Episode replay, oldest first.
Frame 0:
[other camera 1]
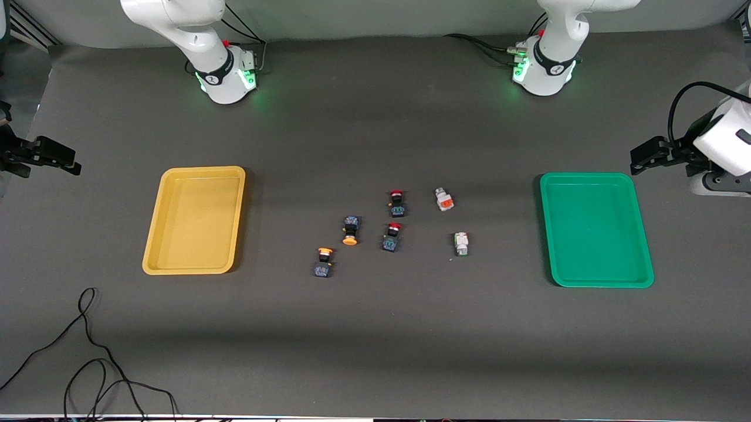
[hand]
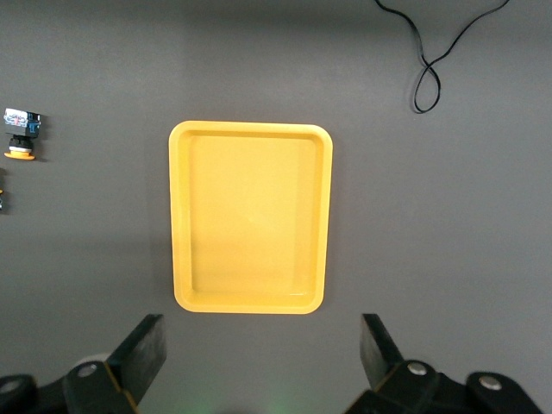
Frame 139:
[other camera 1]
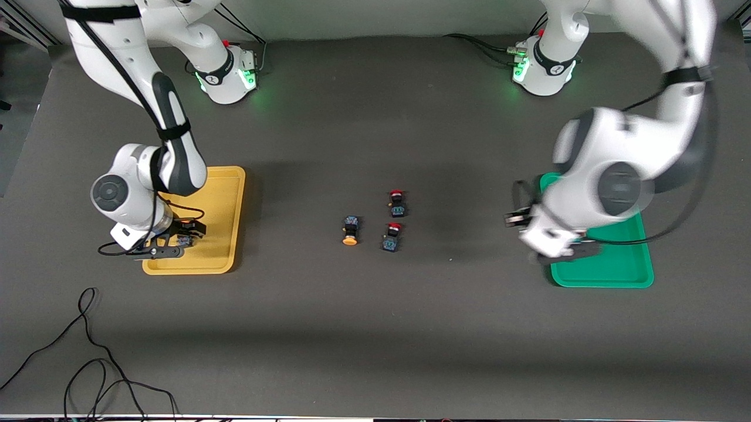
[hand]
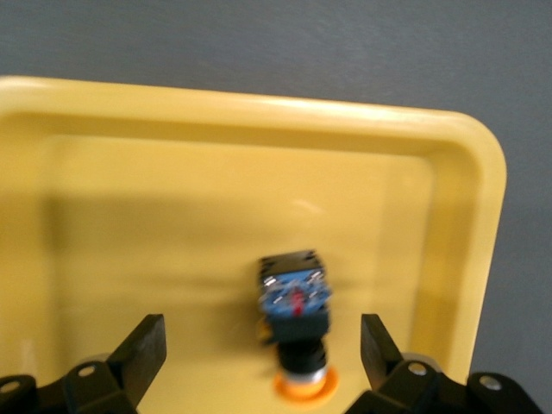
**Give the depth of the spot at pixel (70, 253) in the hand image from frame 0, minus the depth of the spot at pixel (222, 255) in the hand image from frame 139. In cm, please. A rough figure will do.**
41 cm.

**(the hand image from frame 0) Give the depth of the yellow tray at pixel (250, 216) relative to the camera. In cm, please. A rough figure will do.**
About 59 cm.

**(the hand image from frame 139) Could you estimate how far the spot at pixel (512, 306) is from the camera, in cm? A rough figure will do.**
About 23 cm.

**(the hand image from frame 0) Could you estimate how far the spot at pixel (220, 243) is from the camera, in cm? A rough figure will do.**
About 60 cm.

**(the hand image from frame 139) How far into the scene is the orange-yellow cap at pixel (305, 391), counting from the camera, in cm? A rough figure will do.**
About 18 cm.

